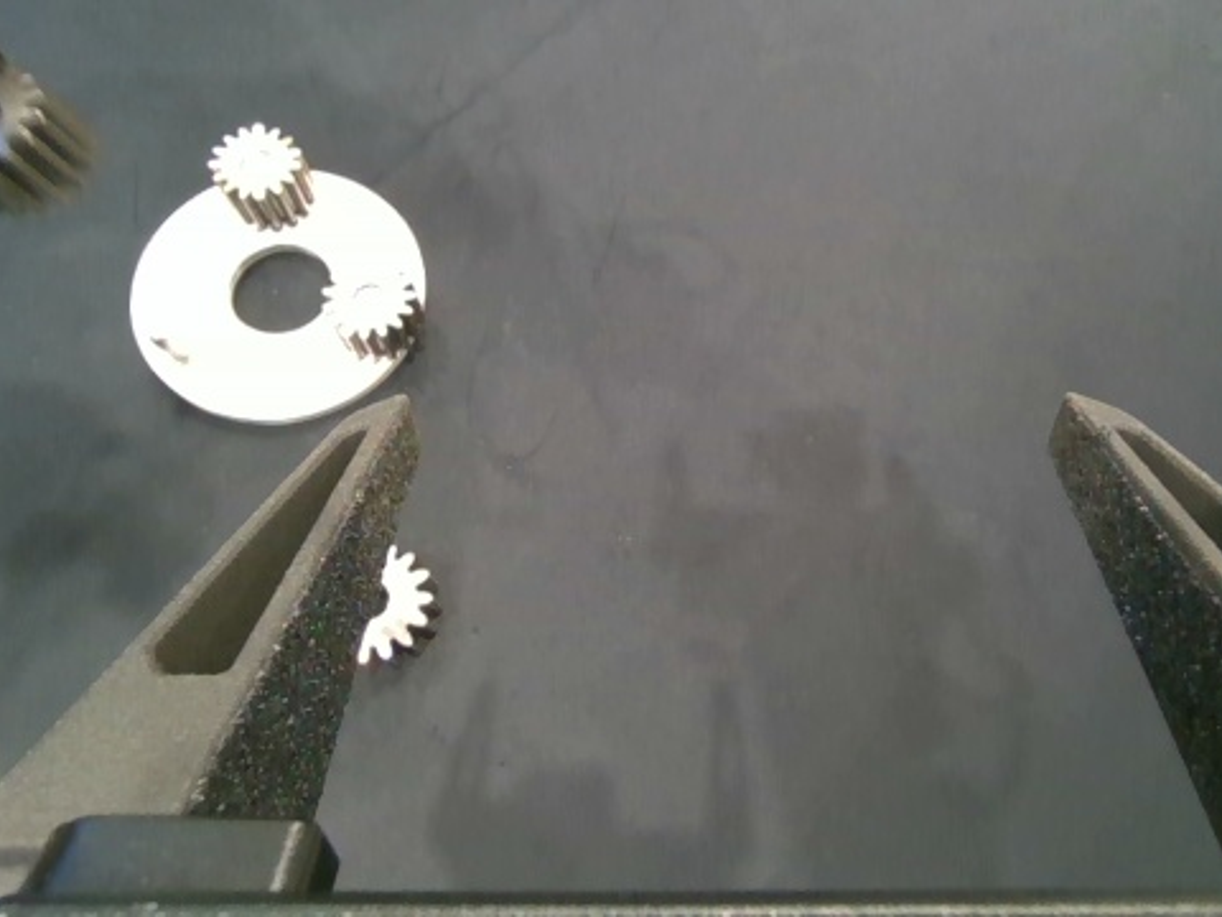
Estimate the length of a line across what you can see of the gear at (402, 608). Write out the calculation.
True span ≈ 4.1 cm
Opposite edges: (387, 661), (416, 566)
Span in pixels = √((416 - 387)² + (661 - 566)²) = 99 px
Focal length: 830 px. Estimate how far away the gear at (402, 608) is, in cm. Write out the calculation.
Depth = focal length × true span / span in pixels = 830 × 4.1 / 99 = 34.4 cm
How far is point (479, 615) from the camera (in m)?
0.373
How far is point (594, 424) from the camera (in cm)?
40.7
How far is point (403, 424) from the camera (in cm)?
12.0
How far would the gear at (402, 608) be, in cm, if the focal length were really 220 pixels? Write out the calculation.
Depth = focal length × true span / span in pixels = 220 × 4.1 / 99 = 9.1 cm
